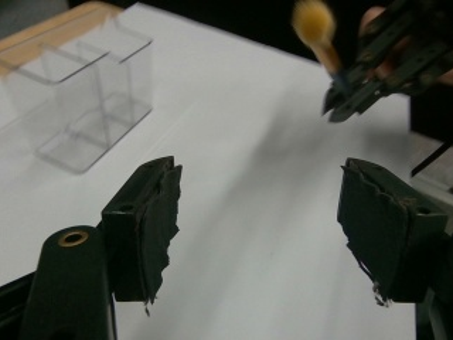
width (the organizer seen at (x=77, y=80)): 131 millimeters
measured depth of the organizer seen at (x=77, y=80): 238 millimeters
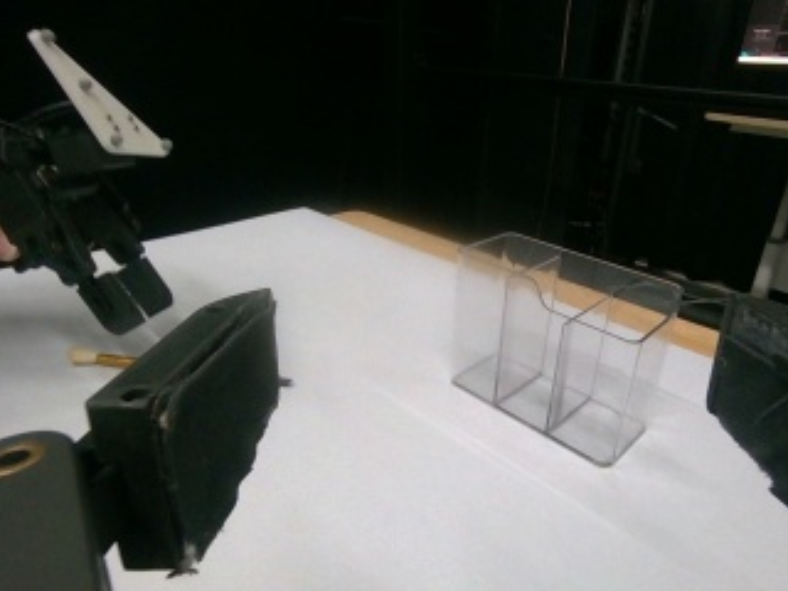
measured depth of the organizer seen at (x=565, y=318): 302 millimeters
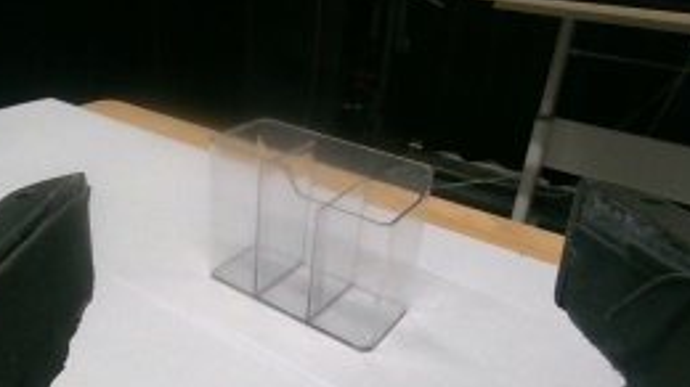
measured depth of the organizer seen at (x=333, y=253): 329 millimeters
